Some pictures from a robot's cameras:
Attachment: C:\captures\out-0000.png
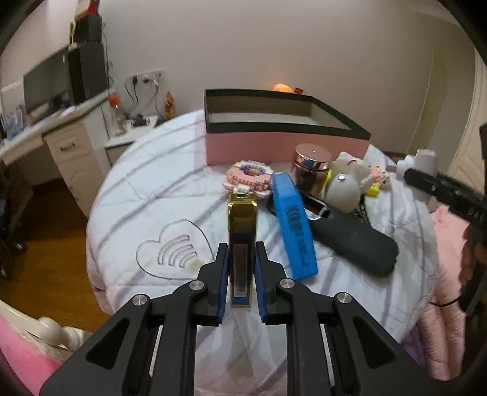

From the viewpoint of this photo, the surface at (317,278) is 13.4 centimetres away.
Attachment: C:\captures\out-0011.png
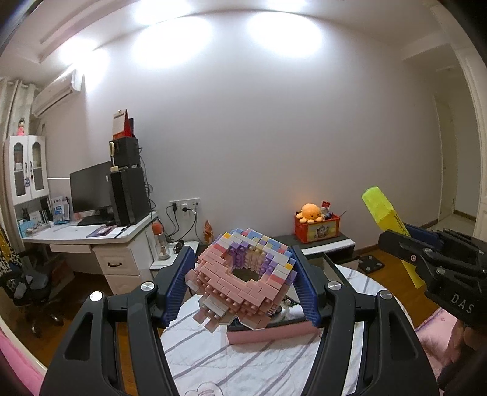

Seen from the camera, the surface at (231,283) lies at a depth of 8.4 centimetres.
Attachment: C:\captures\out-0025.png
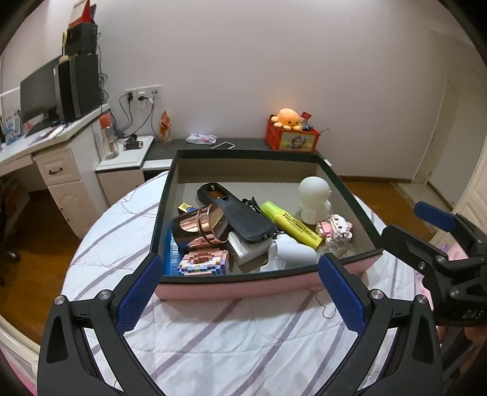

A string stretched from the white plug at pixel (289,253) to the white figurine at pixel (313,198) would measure 10.4 centimetres.
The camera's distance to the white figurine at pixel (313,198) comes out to 24.6 centimetres.
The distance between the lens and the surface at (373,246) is 20.3 centimetres.
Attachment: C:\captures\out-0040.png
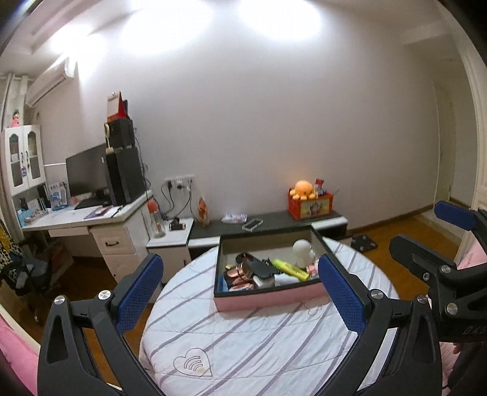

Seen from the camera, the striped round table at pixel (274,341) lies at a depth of 25.8 centimetres.
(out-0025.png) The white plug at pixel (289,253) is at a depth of 17.5 centimetres.
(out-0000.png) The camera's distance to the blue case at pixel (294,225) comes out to 15.1 centimetres.
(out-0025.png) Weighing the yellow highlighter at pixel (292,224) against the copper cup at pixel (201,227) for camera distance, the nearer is the copper cup.
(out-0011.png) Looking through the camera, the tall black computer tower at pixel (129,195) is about 105.7 centimetres away.
